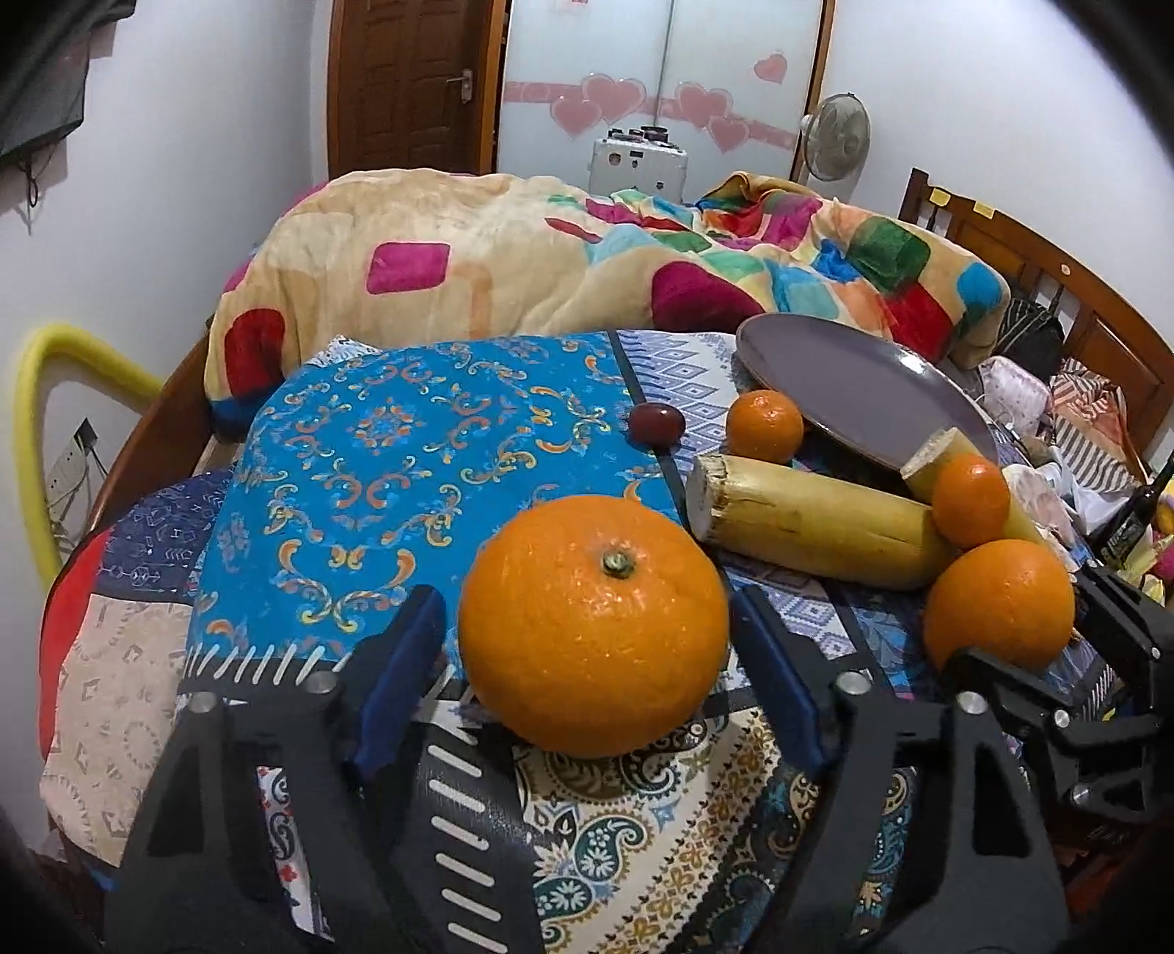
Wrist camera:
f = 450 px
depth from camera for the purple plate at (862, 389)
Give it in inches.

10.3

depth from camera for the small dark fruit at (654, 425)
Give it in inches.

7.9

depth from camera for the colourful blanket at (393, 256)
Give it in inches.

17.1

